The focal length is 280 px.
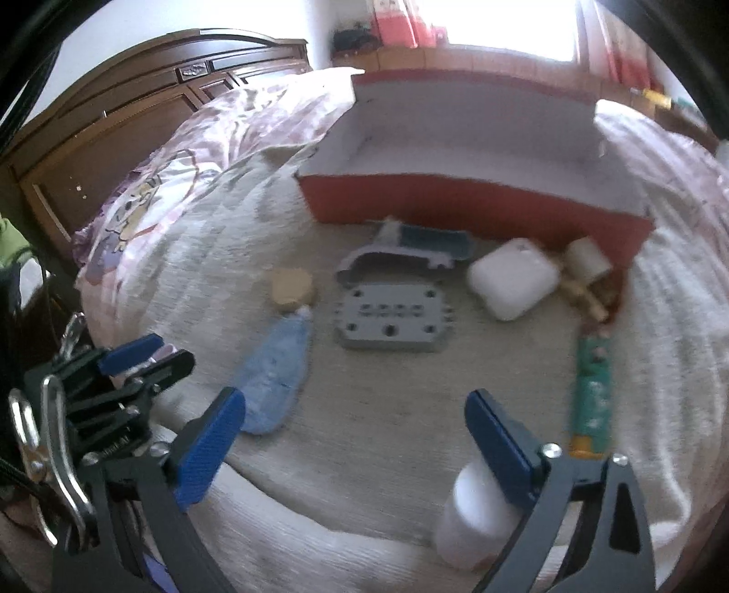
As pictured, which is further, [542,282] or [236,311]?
[236,311]

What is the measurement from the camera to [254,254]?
229 millimetres

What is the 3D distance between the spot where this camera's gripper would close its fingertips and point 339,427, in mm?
28

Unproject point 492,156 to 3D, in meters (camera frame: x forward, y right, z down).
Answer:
(0.230, 0.146, -0.162)

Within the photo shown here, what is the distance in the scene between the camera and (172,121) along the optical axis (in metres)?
0.678

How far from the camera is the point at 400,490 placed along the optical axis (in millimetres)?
114

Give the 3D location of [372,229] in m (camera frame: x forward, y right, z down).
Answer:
(0.208, 0.015, -0.063)

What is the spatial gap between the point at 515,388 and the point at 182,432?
15.2 centimetres

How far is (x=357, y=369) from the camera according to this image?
0.155 meters

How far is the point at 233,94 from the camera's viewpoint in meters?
0.530

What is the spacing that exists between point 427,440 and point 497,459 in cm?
5.2

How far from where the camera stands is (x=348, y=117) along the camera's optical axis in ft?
0.810

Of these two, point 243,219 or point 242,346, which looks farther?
point 243,219

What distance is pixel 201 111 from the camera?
1.646 ft

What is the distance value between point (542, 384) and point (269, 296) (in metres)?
0.188

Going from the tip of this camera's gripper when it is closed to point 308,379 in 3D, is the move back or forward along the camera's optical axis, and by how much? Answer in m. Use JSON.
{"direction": "forward", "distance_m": 0.029}

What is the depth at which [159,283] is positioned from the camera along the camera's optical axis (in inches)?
8.77

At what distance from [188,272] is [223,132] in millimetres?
464

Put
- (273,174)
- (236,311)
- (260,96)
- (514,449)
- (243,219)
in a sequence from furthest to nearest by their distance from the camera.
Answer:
(260,96) > (273,174) > (243,219) > (236,311) > (514,449)

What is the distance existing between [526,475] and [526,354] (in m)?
0.092

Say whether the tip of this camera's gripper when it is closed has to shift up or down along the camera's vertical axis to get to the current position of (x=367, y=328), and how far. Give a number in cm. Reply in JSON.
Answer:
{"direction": "up", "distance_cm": 2.7}

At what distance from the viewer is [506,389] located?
0.127 meters

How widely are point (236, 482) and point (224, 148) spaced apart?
1.993 feet

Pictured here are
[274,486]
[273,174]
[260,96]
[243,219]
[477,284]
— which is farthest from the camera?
[260,96]

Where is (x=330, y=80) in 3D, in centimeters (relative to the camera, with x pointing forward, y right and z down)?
(73.0, -7.6, -81.0)

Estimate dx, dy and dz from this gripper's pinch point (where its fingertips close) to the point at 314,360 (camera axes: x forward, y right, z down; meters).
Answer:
(0.034, -0.023, -0.008)

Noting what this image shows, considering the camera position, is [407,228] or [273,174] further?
[273,174]
